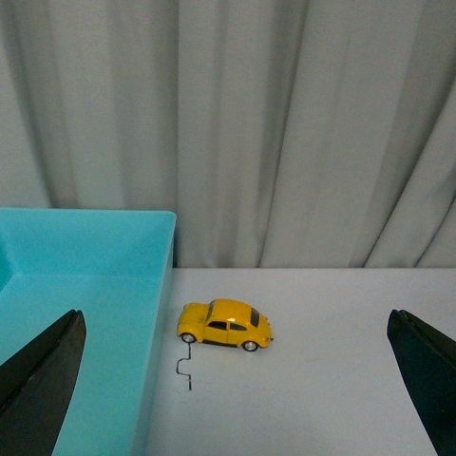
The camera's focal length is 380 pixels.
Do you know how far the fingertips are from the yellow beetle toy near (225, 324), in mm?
I'd put it at 324mm.
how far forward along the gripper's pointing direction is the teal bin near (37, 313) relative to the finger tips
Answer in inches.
The teal bin near (37, 313): 10.9in.
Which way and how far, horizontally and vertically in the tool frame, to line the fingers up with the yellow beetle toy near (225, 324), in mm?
It's 23mm right and 224mm down.
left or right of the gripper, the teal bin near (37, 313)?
I'd say left.
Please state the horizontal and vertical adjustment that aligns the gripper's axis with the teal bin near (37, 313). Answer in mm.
It's 205mm left and 249mm down in the gripper's frame.
